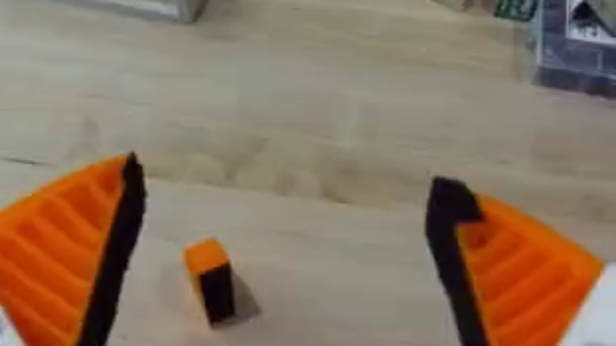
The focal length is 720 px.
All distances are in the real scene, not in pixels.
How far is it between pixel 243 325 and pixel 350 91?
199 millimetres

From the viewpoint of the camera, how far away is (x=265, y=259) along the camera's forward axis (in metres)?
0.479

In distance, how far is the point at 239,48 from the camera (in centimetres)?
57.2

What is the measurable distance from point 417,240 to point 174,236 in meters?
0.163

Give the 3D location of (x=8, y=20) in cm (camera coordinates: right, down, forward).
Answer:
(-24.6, -12.5, 58.0)

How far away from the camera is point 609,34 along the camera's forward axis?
543 millimetres

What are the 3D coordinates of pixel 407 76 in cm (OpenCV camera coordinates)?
(7.7, -7.6, 56.3)

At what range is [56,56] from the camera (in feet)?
1.842

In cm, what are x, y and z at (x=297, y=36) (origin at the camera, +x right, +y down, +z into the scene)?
(-0.9, -11.0, 58.0)

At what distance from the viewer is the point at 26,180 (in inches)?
19.77

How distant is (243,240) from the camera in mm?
486

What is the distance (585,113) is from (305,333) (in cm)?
27.1

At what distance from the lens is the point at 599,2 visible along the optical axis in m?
0.537

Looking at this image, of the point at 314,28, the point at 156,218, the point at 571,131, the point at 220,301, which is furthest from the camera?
the point at 314,28

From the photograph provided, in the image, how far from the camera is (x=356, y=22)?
1.936 feet

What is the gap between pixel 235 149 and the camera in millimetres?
523

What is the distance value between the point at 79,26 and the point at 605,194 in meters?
0.420

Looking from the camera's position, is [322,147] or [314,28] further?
[314,28]

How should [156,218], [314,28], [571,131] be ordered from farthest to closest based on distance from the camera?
[314,28] > [571,131] > [156,218]

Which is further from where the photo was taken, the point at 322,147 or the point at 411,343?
the point at 322,147

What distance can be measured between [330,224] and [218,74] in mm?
155

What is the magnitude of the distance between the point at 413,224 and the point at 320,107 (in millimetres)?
115

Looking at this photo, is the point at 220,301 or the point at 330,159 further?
the point at 330,159
